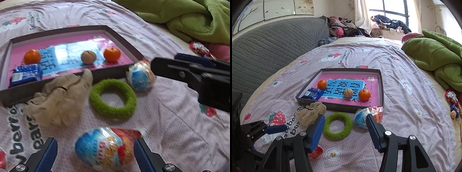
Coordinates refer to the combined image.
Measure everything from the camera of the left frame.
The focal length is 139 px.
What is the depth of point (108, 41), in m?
0.373
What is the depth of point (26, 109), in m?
0.164
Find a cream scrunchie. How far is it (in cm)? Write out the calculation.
Position in the image: (60, 100)
Endpoints: (38, 124), (89, 69)
Apparent size = sqrt((89 - 38)**2 + (124 - 69)**2) = 75 px
Real size ~ 9.6 cm
Distance from the camera = focal length * real size / apparent size = 139 * 9.6 / 75 = 17.8 cm
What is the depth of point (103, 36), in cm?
39.5
